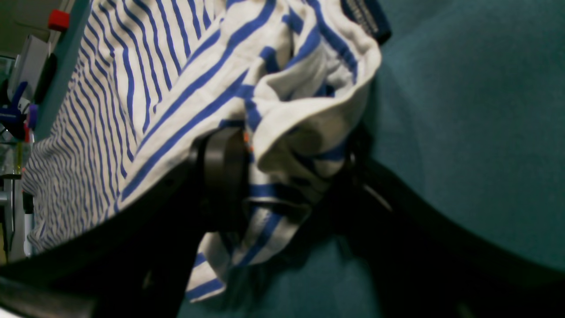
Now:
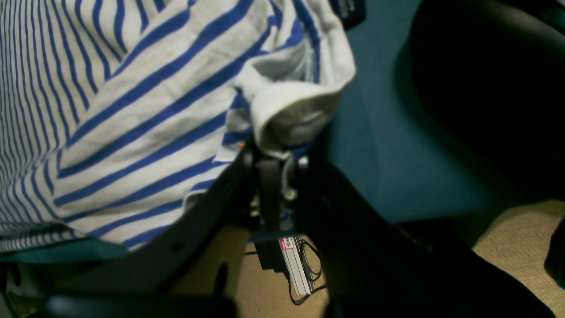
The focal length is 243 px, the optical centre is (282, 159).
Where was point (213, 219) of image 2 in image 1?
on the gripper
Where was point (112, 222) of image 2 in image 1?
out of view
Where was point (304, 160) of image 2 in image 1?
on the gripper
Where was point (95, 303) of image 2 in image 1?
on the gripper
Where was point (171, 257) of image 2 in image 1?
on the gripper
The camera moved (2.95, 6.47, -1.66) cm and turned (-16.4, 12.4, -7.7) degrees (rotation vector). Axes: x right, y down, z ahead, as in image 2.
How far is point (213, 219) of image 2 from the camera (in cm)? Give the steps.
Same point in image 1: it moves with the camera, so can't triangulate
Depth by eye ≈ 6.6 cm
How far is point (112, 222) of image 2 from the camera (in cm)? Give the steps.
Same point in image 1: out of view, so can't triangulate
Depth by eye ≈ 16.7 cm
